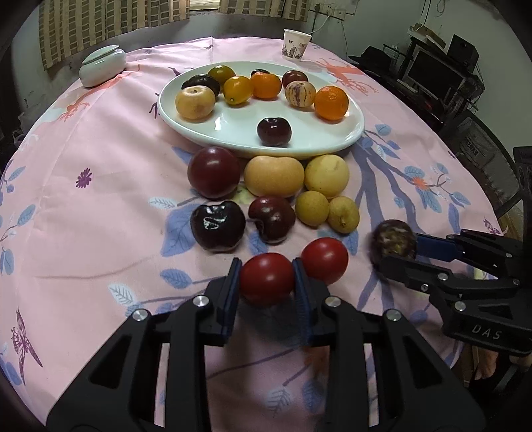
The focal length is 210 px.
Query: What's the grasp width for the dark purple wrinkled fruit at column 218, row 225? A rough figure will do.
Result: 4 centimeters
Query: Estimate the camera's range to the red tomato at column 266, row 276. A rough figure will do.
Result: 10 centimeters
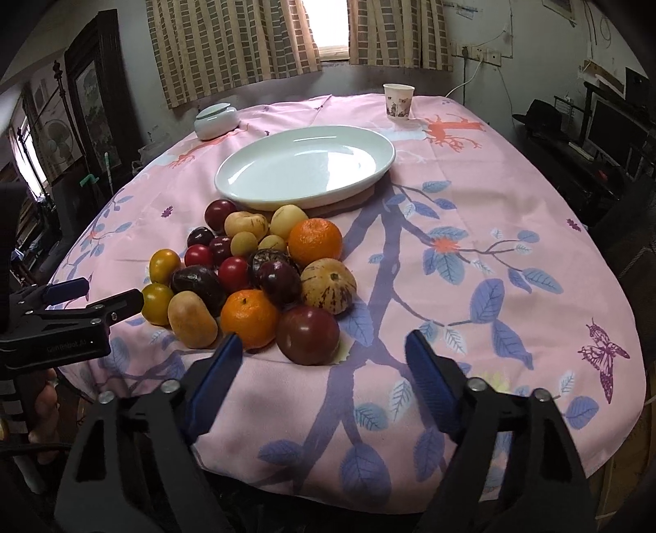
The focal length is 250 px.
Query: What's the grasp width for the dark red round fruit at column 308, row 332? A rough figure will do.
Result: 4 centimeters
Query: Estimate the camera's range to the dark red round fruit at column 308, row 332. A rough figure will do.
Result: 15 centimeters
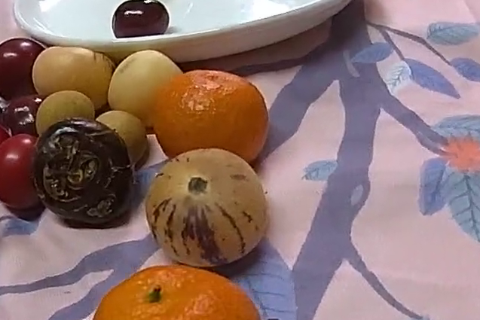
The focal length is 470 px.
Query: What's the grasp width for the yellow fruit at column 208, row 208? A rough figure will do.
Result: 4 centimeters
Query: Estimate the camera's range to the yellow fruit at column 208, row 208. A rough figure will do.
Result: 15 centimeters
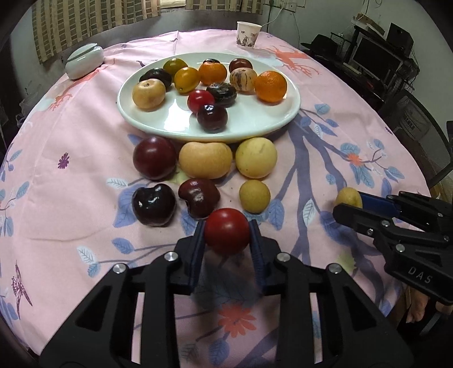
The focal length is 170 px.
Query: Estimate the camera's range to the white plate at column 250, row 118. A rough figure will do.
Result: 21 centimeters
